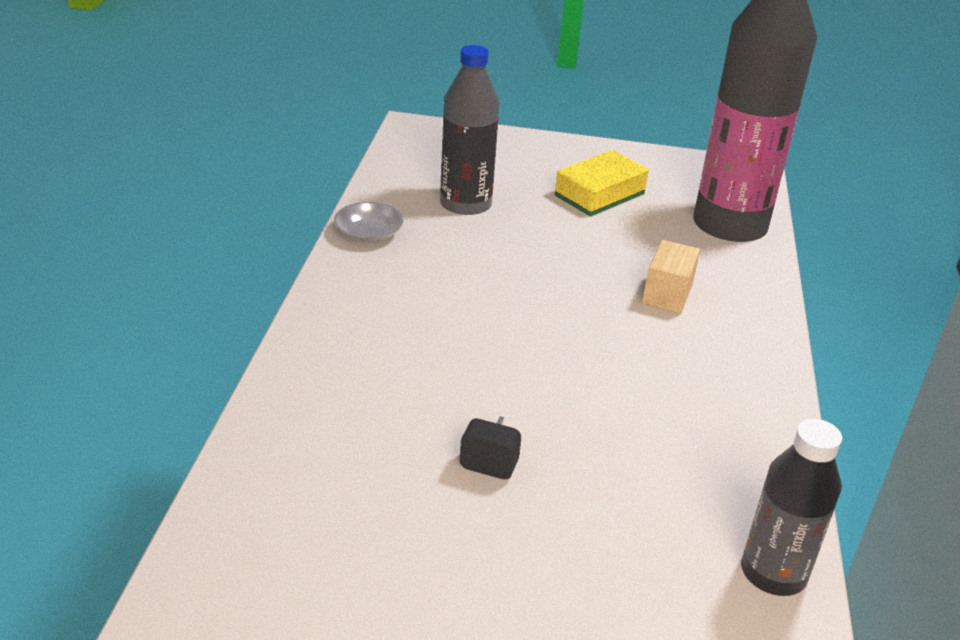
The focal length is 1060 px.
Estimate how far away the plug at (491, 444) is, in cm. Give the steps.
Physical span ≈ 4.8 cm
Edge pixels: (462, 437), (519, 452)
Apparent span = √((519 - 462)² + (452 - 437)²) = 59 px
Depth = focal length · physical span / apparent span = 1060 · 4.8 / 59 = 86.2 cm
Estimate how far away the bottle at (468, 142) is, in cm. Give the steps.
Physical span ≈ 19.2 cm
Edge pixels: (464, 214), (475, 45)
Apparent span = √((475 - 464)² + (214 - 45)²) = 169 px
Depth = focal length · physical span / apparent span = 1060 · 19.2 / 169 = 120.4 cm
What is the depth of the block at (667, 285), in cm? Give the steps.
Physical span ≈ 7.0 cm
Edge pixels: (662, 308), (678, 244)
Apparent span = √((678 - 662)² + (308 - 244)²) = 66 px
Depth = focal length · physical span / apparent span = 1060 · 7.0 / 66 = 112.4 cm
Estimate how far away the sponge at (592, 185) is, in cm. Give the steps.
Physical span ≈ 10.7 cm
Edge pixels: (561, 198), (642, 166)
Apparent span = √((642 - 561)² + (198 - 166)²) = 87 px
Depth = focal length · physical span / apparent span = 1060 · 10.7 / 87 = 130.4 cm
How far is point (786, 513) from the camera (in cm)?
75.5
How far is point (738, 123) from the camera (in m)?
1.136
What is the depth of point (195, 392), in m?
2.162
